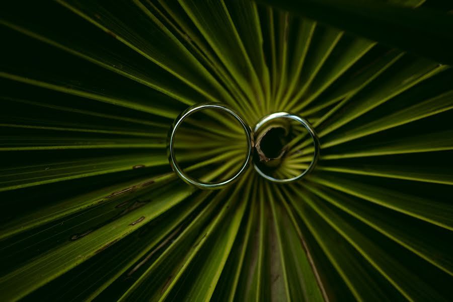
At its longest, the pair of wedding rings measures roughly 1.6 inches.
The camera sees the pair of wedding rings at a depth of 3.6 inches.
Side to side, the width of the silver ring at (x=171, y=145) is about 0.9 inches.
